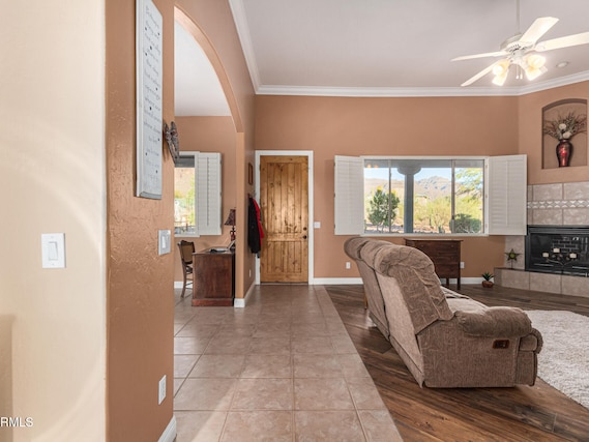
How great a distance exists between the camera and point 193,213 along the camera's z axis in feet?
19.5

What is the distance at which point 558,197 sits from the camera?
17.6 ft

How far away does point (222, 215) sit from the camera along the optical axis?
19.4ft

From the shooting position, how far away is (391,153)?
5847 millimetres

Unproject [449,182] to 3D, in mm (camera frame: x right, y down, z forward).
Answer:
(2896, -715, 5876)

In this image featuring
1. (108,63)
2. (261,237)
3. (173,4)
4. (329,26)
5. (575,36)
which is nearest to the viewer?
(108,63)

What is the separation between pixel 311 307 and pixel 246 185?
204cm

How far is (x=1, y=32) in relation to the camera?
1.16m

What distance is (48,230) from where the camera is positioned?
1.16 m

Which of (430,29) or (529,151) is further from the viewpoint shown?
(529,151)

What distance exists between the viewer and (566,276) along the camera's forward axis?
5.01m

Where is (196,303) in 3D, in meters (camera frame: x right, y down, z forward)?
(-1.41, 1.18, 4.44)

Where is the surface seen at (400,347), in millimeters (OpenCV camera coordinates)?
(895, 1073, 2668)

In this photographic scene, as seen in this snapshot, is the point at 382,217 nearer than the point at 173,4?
No

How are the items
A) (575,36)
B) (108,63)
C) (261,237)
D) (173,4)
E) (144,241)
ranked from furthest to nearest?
(261,237) → (575,36) → (173,4) → (144,241) → (108,63)

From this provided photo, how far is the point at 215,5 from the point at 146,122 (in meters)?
2.00

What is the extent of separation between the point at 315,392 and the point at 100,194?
74.2 inches

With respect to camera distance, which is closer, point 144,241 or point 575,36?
point 144,241

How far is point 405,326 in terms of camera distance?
238 cm

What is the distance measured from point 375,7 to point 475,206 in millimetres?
3983

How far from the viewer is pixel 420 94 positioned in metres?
5.84

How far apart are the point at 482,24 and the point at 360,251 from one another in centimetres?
347

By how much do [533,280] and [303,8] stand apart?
5.47 meters
